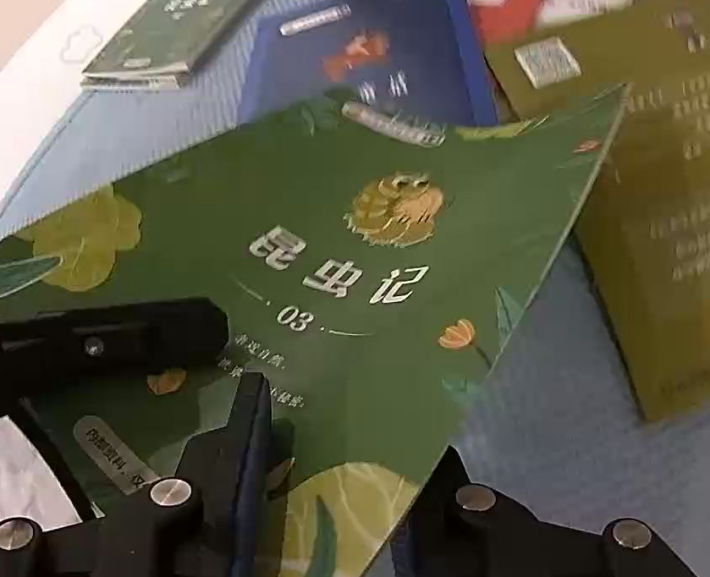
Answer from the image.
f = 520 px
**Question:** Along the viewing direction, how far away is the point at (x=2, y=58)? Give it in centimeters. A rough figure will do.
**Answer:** The depth is 120 cm.

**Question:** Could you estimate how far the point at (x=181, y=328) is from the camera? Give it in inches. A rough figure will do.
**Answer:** It's 5 in away.

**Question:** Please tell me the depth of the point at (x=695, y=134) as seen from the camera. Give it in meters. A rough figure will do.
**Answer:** That's 0.20 m.

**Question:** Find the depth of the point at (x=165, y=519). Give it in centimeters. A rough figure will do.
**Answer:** Its depth is about 7 cm.

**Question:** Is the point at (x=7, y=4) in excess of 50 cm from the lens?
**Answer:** yes

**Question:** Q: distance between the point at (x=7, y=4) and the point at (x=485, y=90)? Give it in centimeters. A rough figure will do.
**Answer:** ~160 cm

